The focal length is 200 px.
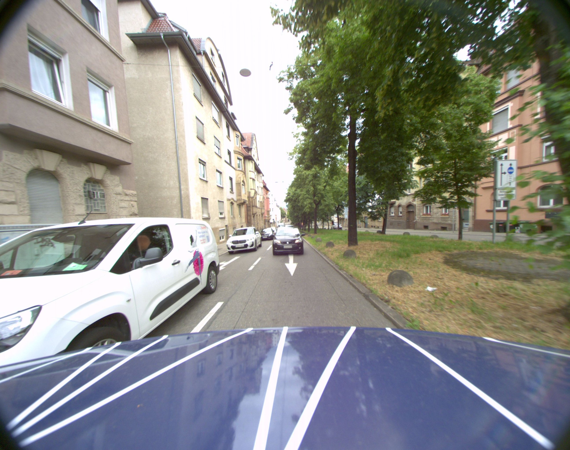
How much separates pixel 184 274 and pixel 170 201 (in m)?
13.2

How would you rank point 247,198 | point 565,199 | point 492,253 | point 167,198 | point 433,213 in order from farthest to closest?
point 247,198, point 433,213, point 167,198, point 492,253, point 565,199

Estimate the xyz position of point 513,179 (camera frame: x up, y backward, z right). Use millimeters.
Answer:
(1902, -7911, 8969)

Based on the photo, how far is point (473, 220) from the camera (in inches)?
776

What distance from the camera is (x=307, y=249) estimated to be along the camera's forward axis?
1321 centimetres

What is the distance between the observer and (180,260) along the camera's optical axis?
11.6ft

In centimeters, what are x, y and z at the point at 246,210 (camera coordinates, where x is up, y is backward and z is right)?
(300, -3642, -719)

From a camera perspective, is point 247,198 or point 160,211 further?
point 247,198

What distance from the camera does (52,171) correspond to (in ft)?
19.4

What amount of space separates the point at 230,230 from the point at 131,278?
826 inches

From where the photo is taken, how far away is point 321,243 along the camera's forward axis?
14246mm

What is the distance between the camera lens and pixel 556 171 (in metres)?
2.10

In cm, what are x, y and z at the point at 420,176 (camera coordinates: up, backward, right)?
(267, -1050, 703)

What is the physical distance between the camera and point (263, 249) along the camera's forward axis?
48.6 feet

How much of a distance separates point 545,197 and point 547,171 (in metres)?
0.27

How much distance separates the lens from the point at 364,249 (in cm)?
942

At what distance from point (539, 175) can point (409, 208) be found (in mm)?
32832

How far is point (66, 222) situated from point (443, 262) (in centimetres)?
1185

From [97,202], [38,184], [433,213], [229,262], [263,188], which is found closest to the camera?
[38,184]

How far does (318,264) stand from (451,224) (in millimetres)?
22267

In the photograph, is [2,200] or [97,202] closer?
[2,200]

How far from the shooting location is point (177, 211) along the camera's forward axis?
14054 mm

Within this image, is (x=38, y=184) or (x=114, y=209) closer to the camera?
(x=38, y=184)
